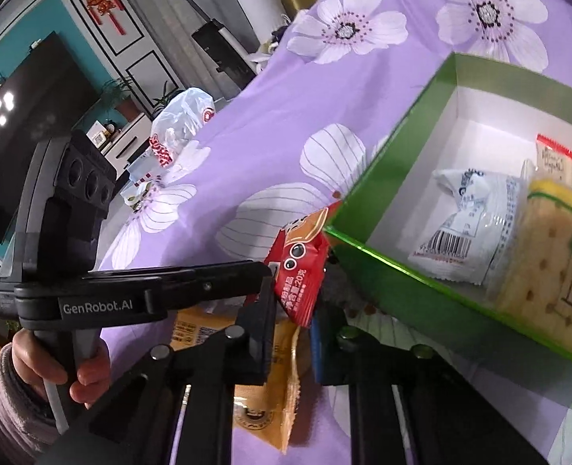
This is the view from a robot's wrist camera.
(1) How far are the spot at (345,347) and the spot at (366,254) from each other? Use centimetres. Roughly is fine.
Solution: 3
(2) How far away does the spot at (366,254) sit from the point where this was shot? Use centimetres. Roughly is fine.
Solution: 7
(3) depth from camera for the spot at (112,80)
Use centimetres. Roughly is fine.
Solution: 133
